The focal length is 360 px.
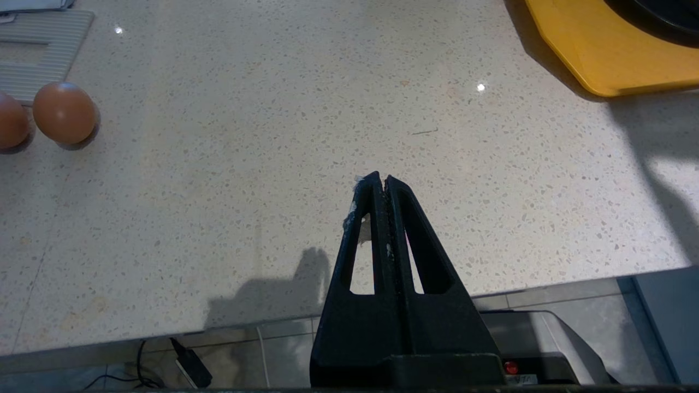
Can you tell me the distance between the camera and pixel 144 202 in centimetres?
30.8

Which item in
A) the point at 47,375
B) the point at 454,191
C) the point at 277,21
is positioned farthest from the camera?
the point at 47,375

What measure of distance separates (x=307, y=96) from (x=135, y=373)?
1.019 m

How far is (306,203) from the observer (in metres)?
0.306

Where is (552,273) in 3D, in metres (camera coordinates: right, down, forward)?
(0.164, 0.059, 0.283)

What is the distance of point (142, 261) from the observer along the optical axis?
0.949 ft

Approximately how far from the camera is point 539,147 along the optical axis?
0.328 meters

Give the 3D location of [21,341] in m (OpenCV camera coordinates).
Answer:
(-0.250, 0.108, 0.268)

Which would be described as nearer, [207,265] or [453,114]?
[207,265]

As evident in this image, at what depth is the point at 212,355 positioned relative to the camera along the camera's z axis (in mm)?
1011

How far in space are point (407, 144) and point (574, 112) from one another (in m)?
0.170

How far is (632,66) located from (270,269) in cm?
40.9

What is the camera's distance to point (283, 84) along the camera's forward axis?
0.354 meters

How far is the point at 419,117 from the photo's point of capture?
1.115 ft

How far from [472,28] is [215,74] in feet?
0.909

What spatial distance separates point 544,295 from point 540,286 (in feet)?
2.972

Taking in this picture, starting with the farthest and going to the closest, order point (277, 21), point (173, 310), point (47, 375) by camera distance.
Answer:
1. point (47, 375)
2. point (277, 21)
3. point (173, 310)

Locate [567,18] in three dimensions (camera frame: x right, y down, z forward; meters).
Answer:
(0.242, -0.201, 0.389)

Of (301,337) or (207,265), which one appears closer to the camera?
(207,265)

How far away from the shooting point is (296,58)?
367 mm

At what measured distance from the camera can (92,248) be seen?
0.964ft

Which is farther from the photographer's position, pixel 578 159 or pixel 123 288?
pixel 578 159
